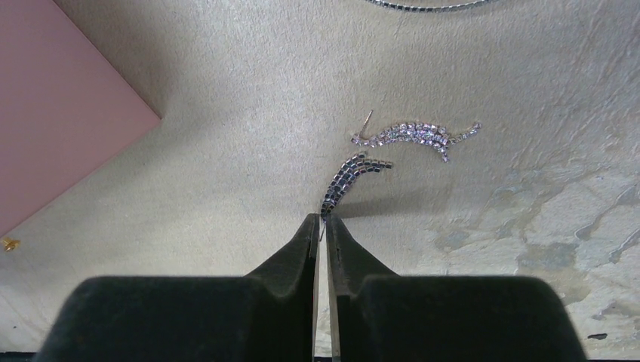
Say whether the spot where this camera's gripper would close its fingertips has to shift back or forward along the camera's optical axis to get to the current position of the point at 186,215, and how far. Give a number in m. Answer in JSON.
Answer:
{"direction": "forward", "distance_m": 0.021}

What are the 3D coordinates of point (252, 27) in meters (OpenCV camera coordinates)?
(-0.026, -0.056, 0.114)

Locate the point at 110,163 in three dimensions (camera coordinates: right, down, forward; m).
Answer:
(-0.105, -0.011, 0.159)

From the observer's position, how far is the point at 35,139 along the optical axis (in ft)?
0.31

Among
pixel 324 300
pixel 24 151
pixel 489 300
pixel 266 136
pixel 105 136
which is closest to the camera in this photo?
pixel 489 300

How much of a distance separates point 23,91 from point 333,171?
0.11m

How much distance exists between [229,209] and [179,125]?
4.7 centimetres

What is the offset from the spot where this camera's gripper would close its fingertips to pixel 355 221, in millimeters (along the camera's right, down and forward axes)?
(15, 1, 7)

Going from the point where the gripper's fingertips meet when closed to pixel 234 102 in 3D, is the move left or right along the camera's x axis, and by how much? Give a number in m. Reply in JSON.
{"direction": "left", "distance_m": 0.035}

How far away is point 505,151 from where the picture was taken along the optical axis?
0.13m

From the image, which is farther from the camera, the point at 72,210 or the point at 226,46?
the point at 72,210

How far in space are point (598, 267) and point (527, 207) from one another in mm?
51

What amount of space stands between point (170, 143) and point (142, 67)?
0.03 meters

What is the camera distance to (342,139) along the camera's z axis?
0.13m

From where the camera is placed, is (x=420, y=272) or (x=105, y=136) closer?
(x=105, y=136)

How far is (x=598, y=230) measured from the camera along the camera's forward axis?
13.9 centimetres

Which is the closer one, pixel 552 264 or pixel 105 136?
pixel 105 136

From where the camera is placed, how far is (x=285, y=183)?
15.0 centimetres

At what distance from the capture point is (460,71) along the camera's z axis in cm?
11.2

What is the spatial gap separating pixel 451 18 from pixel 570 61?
42mm

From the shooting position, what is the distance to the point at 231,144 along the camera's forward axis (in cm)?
14.3

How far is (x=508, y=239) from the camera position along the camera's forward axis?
149 millimetres

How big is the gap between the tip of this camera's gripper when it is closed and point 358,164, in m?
0.03

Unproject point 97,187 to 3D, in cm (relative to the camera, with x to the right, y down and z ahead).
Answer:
(-11.9, 0.0, 16.9)

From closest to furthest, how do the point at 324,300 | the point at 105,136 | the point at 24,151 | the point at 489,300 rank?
the point at 489,300
the point at 24,151
the point at 105,136
the point at 324,300

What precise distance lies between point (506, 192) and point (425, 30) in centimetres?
7.5

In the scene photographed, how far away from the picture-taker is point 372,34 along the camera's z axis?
0.11 m
